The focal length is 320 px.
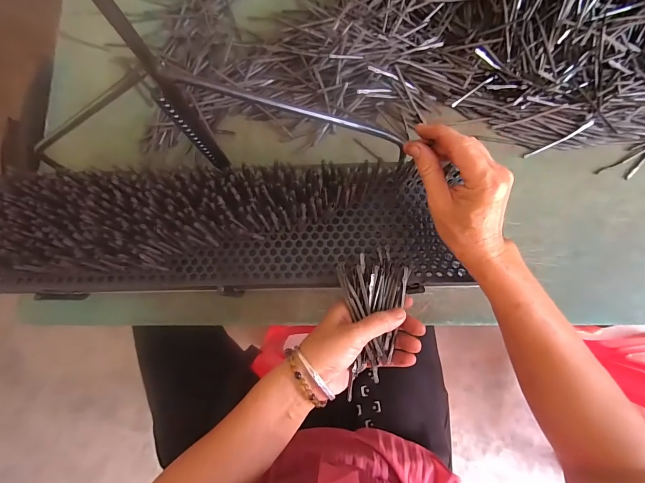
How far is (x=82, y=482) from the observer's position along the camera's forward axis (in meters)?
0.97

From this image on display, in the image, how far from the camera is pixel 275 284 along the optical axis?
1.162 ft

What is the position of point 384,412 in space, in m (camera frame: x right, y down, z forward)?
(0.082, 0.226, 0.428)

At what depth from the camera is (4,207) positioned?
1.134 feet

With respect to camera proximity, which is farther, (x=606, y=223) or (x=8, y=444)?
(x=8, y=444)

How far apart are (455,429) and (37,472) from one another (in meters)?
1.26

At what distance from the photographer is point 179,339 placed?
0.60 metres

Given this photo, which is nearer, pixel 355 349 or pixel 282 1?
pixel 355 349

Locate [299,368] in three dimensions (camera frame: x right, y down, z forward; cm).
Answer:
(-2.0, 11.2, 28.5)

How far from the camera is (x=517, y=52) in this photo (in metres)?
0.45

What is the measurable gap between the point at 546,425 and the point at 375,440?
184 mm

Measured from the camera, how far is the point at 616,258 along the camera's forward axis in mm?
429

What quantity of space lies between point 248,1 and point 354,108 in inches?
10.12

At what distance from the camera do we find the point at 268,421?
28.9 cm

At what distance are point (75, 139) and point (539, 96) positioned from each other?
66.1 cm

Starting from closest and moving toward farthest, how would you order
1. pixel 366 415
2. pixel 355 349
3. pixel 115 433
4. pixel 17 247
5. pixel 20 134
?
1. pixel 355 349
2. pixel 17 247
3. pixel 366 415
4. pixel 20 134
5. pixel 115 433

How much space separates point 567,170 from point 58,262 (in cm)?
63.0

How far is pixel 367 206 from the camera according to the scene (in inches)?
14.55

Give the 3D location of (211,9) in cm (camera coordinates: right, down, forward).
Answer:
(-17.6, -36.7, 51.2)

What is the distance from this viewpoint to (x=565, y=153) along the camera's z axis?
45.1 centimetres

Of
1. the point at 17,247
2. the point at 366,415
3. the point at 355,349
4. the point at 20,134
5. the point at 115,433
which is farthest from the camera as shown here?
the point at 115,433

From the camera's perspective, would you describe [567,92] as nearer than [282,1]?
Yes

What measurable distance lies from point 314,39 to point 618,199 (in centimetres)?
47.8
